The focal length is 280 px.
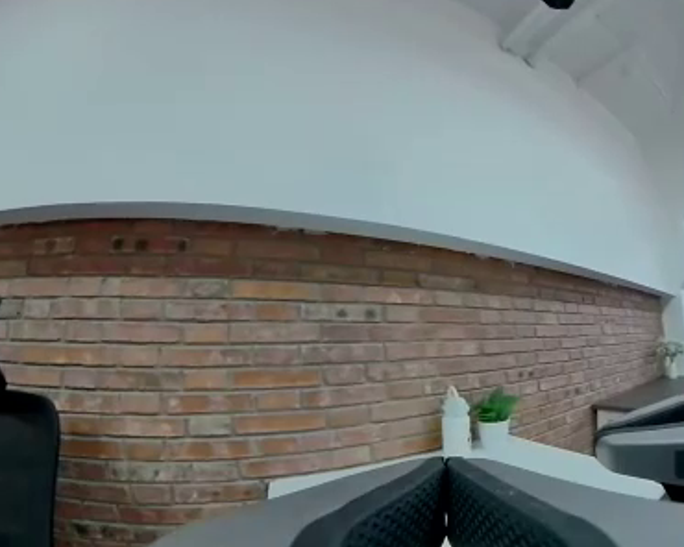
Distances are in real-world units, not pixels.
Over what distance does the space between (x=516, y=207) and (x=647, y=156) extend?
2.766 m

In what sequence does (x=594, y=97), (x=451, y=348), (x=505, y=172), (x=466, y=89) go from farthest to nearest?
1. (x=594, y=97)
2. (x=466, y=89)
3. (x=505, y=172)
4. (x=451, y=348)

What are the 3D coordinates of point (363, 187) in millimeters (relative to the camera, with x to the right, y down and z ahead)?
(54, -251, 827)

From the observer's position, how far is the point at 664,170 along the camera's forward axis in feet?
5.109

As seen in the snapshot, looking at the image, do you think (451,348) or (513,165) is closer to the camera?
(451,348)

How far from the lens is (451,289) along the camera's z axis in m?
0.952

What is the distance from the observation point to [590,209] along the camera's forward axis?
3.699 ft

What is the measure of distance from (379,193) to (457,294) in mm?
452

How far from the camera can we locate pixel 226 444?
0.686m

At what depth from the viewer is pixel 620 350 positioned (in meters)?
1.089

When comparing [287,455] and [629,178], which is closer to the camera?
[287,455]

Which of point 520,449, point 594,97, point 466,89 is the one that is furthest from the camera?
point 594,97

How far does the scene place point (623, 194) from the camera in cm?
133.3

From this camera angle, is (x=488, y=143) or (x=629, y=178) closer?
(x=488, y=143)

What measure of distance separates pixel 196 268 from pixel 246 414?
41.9 centimetres

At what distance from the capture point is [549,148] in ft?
3.838

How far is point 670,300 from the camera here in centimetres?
131.0

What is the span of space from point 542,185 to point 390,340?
100.7 cm

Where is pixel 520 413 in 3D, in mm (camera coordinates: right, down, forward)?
(680, 553, 847)

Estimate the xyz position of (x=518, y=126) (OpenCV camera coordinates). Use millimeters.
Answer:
(798, -776, 1140)

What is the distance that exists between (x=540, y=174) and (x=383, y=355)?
1.111 meters

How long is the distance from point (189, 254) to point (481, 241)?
900 mm

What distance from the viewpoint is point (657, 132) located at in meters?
1.650
